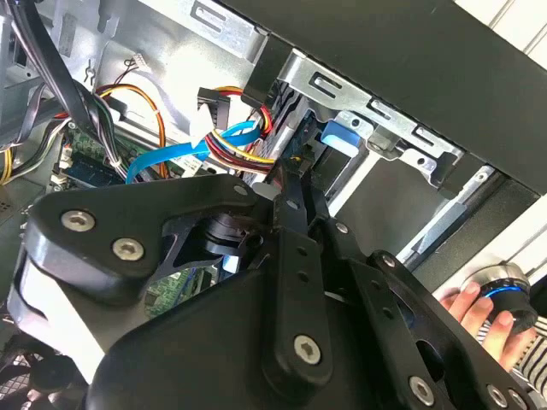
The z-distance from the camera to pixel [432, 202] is 6.6 inches.
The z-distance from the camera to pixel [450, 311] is 15.6 inches.
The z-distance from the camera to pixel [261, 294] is 3.1 inches.
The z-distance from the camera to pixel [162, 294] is 15.8 inches.
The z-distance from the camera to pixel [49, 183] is 13.2 inches.
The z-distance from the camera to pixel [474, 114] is 4.9 inches.
